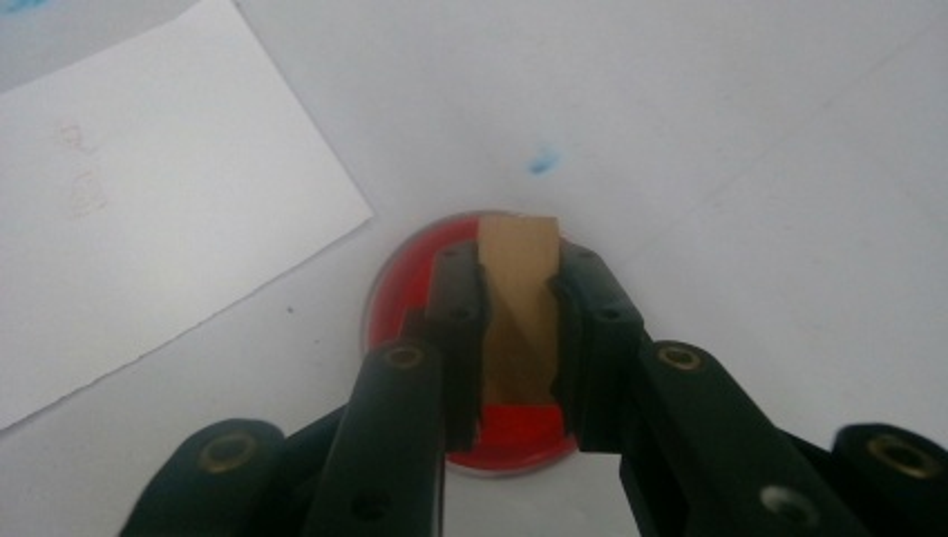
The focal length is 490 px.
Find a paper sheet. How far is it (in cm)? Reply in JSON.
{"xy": [179, 191], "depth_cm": 15.8}
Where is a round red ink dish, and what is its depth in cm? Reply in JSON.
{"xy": [522, 444], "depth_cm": 13.7}
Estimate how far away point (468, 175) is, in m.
0.172
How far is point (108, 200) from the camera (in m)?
0.155
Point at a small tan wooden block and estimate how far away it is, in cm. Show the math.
Location: (517, 240)
Opposite edges: (518, 218), (518, 403)
Size in pixels = 403 − 218 = 185 px
Actual size ≈ 3.6 cm
Distance = focal length × actual size / size in pixels = 490 × 3.6 / 185 = 9.5 cm
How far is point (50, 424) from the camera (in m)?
0.137
